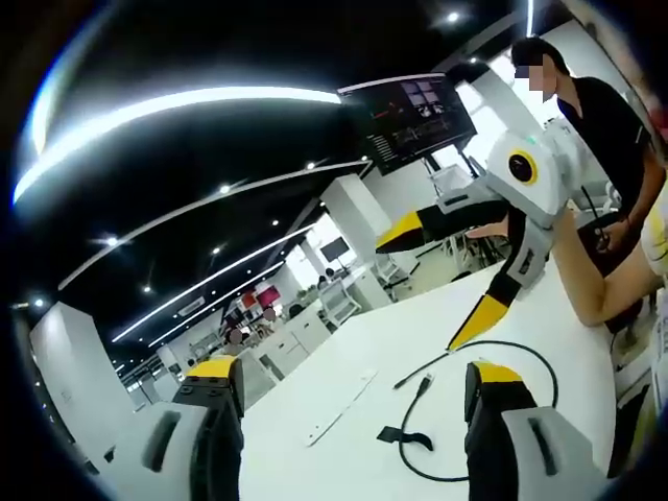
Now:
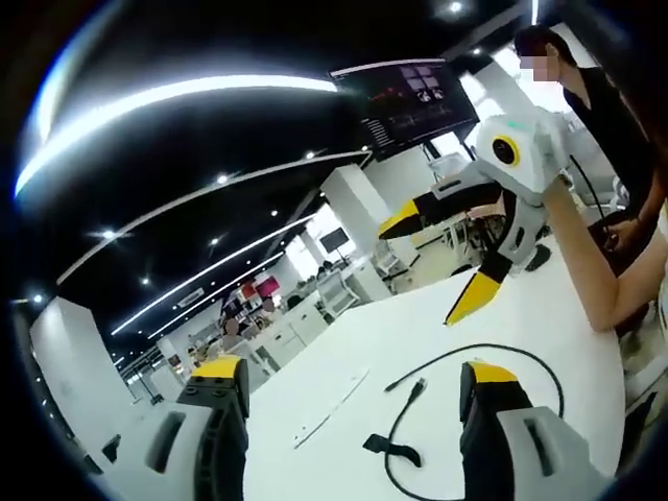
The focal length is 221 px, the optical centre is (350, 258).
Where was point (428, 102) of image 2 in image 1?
[429, 117]
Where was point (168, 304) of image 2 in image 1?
[169, 312]
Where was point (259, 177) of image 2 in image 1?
[260, 188]
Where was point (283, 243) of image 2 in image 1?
[283, 253]
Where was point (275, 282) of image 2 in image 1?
[275, 291]
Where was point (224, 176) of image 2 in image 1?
[227, 186]
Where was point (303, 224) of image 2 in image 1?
[303, 234]
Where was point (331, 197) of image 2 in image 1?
[331, 207]
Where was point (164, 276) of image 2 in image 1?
[165, 284]
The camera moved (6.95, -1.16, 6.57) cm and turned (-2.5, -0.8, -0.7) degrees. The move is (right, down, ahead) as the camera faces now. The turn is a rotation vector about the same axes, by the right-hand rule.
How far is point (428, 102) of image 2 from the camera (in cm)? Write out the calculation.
Match in image 1: (429, 117)
Lens distortion: too large to triangulate
Estimated depth ≈ 95.3 cm
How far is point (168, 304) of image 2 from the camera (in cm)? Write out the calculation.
Match in image 1: (169, 312)
Lens distortion: too large to triangulate
Estimated depth ≈ 409.7 cm
